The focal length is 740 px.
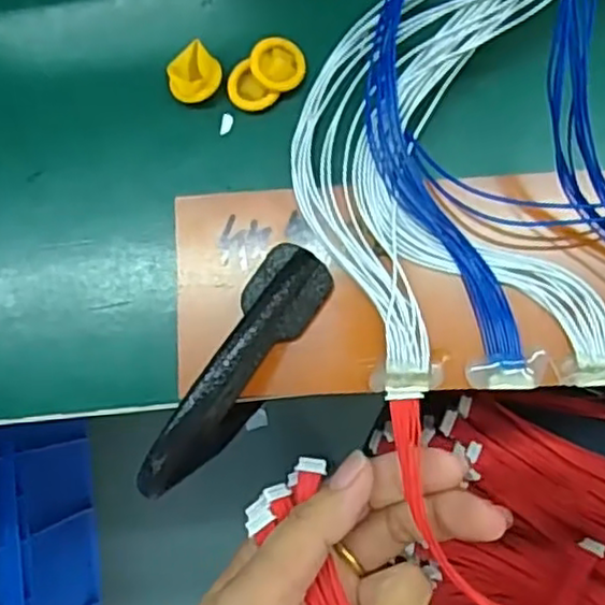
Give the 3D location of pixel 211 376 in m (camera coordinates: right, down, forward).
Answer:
(-0.028, 0.023, 0.230)

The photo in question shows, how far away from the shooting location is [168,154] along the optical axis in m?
0.282

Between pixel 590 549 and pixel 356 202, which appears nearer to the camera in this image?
pixel 356 202

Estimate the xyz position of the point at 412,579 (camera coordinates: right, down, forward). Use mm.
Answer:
(39, 99, 260)

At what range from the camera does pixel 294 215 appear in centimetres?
26.6

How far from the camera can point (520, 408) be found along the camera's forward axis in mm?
367

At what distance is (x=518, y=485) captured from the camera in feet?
1.120

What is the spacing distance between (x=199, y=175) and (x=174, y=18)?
0.063m

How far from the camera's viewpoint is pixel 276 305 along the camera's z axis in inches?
9.43

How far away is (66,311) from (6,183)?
0.056 meters

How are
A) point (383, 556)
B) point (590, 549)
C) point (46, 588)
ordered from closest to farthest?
point (383, 556) < point (590, 549) < point (46, 588)

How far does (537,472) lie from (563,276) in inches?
5.40

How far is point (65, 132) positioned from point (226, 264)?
87mm

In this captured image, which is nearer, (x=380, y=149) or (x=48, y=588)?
(x=380, y=149)

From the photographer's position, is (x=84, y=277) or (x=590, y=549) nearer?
(x=84, y=277)

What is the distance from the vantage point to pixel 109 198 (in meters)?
0.283

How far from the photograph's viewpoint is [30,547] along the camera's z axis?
2.692 ft

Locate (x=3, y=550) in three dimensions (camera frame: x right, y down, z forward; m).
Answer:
(-0.318, 0.264, 0.787)

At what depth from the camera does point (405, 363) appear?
0.250 m

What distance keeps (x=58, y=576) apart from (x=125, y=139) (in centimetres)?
73.2

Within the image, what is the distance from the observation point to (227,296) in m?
0.266

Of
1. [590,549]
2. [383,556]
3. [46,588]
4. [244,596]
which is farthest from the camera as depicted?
[46,588]
